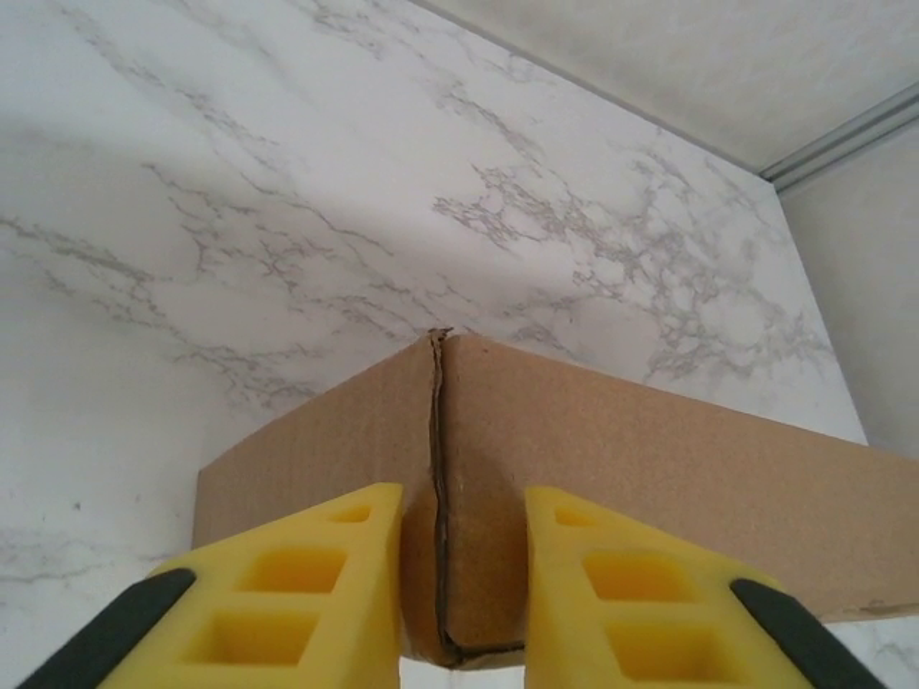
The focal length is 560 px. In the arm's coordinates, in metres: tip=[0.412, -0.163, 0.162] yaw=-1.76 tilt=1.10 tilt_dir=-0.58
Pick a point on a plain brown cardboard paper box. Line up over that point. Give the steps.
Plain brown cardboard paper box: pixel (467, 419)
Going straight down, the gripper lands at: (463, 517)
Gap right in the picture ≈ -0.003 m
Gap up in the picture ≈ 0.015 m
Picture right, in the arm's axes = (cos(yaw), sin(yaw)) = (cos(-1.76), sin(-1.76)) = (-0.188, -0.982)
Picture up, in the arm's axes = (-sin(yaw), cos(yaw)) = (0.982, -0.188)
Move = gap right × picture right + gap up × picture up = -0.003 × (-0.188, -0.982) + 0.015 × (0.982, -0.188) = (0.015, 0.000) m
Target = tip + move = (0.412, -0.163) + (0.015, 0.000) = (0.427, -0.163) m
Length of the move = √(0.015² + 0.000²) = 0.015 m
Lined up already (within 0.02 m)? 0.015 < 0.02, so yes
